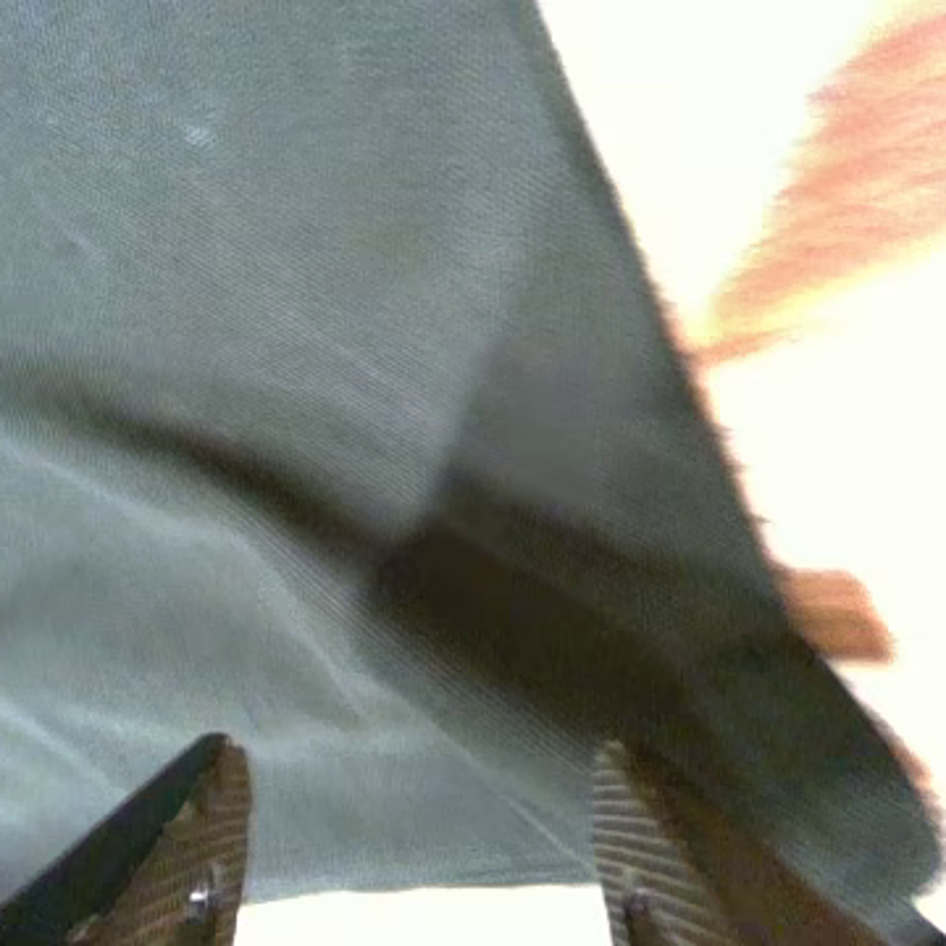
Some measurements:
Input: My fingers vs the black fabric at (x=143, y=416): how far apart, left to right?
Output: 51 mm left
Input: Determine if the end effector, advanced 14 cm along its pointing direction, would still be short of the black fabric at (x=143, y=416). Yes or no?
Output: no
